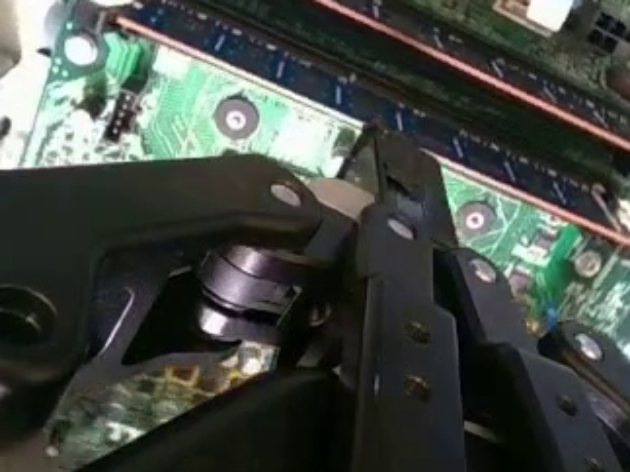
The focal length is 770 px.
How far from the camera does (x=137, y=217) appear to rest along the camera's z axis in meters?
0.091

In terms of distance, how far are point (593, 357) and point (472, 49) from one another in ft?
0.317

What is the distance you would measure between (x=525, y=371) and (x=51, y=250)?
5.6 centimetres

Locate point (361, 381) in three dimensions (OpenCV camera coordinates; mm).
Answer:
(5, 15, 81)

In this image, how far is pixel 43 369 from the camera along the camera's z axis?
0.067 meters

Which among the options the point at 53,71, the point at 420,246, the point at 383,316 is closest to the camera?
the point at 383,316

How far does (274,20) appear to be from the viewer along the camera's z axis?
7.75 inches

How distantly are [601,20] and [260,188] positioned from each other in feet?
0.396

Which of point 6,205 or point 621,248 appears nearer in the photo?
point 6,205

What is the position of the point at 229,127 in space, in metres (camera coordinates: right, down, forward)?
(-0.023, -0.030, 0.213)

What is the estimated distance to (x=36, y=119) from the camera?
21.4 cm

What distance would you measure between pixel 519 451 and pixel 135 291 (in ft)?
0.159

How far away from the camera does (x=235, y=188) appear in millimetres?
107

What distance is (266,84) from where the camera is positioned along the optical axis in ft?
0.582

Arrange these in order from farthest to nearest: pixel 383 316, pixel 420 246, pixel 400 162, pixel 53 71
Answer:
pixel 53 71 > pixel 400 162 > pixel 420 246 > pixel 383 316

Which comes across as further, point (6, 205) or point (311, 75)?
point (311, 75)

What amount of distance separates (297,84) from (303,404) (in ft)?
0.362

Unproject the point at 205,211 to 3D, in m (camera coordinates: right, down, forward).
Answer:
(-0.014, -0.003, 0.098)

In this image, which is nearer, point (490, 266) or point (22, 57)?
point (490, 266)

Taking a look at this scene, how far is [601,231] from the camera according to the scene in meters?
0.191

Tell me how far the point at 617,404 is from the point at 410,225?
0.040 m

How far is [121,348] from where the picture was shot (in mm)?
97

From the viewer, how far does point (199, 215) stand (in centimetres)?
9.7
